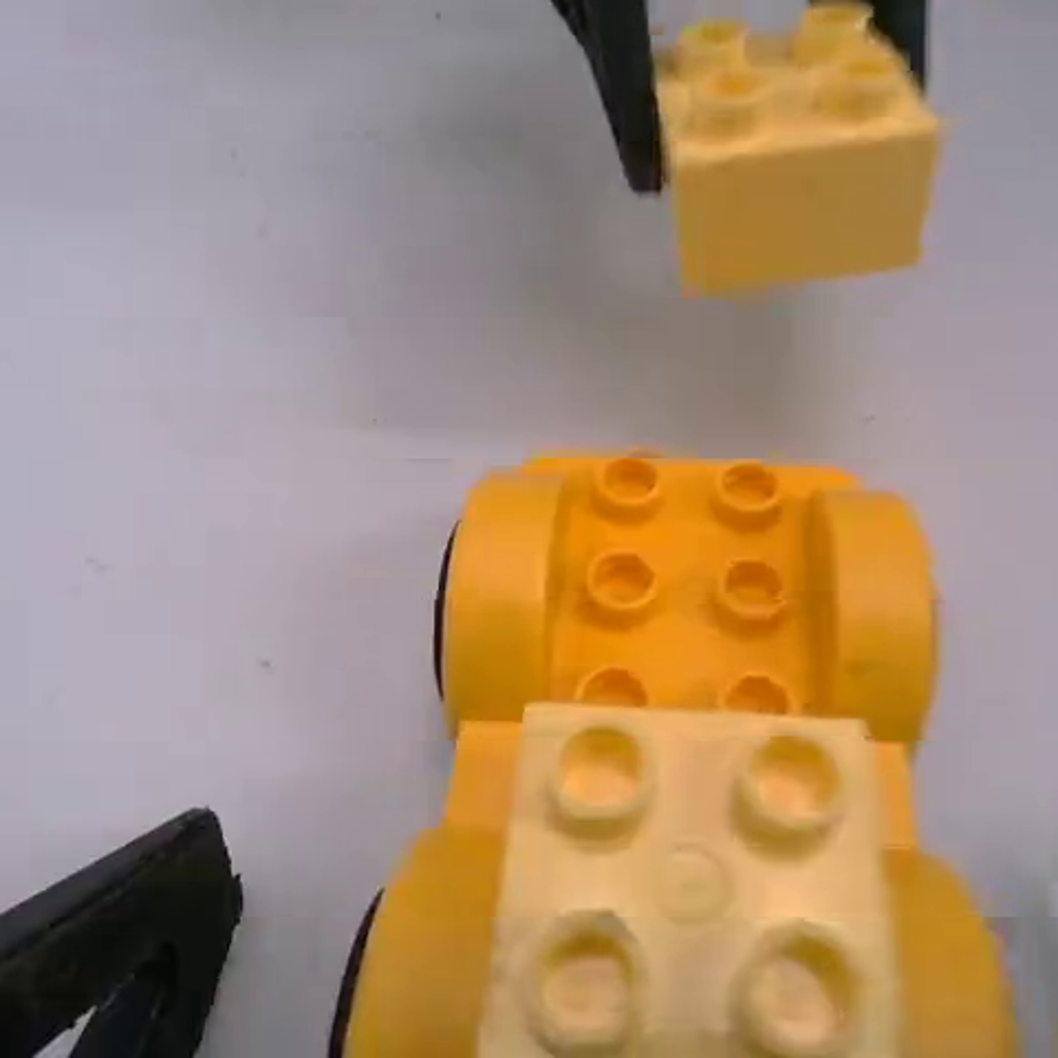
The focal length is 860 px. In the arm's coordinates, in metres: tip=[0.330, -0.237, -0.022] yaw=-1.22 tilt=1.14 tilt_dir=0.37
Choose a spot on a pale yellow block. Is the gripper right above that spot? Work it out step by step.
Pale yellow block: pixel (693, 882)
Going straight down, the gripper lands at: (651, 849)
Offset right in the picture: about 0.005 m
Offset up in the picture: about -0.010 m
Picture right, in the arm's axes = (cos(yaw), sin(yaw)) = (cos(-1.22), sin(-1.22)) = (0.344, -0.939)
Picture up, in the arm's axes = (-sin(yaw), cos(yaw)) = (0.939, 0.344)
Move = offset right * picture right + offset up * picture up = 0.005 * (0.344, -0.939) + (-0.010) * (0.939, 0.344) = (-0.008, -0.008) m
New position = tip + move = (0.330, -0.237) + (-0.008, -0.008) = (0.322, -0.245) m
Distance to move = sqrt((-0.008)^2 + (-0.008)^2) = 0.011 m
Lined up (within 0.02 m)? 0.011 < 0.02, so yes
